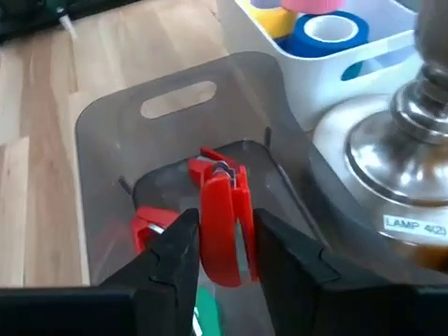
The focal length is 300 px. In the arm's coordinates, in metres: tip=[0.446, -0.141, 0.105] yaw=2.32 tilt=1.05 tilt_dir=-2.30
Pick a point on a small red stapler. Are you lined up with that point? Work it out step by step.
Small red stapler: pixel (222, 219)
Going straight down, the gripper lands at: (230, 220)
Gap right in the picture ≈ -0.001 m
Gap up in the picture ≈ -0.007 m
Picture right, in the arm's axes = (cos(yaw), sin(yaw)) = (cos(2.32), sin(2.32)) = (-0.681, 0.732)
Picture up, in the arm's axes = (-sin(yaw), cos(yaw)) = (-0.732, -0.681)
Move = gap right × picture right + gap up × picture up = -0.001 × (-0.681, 0.732) + (-0.007) × (-0.732, -0.681) = (0.006, 0.004) m
Target = tip + move = (0.446, -0.141) + (0.006, 0.004) = (0.452, -0.137) m
Distance to move = √(0.006² + 0.004²) = 0.007 m
Lined up (within 0.02 m)? 0.007 < 0.02, so yes
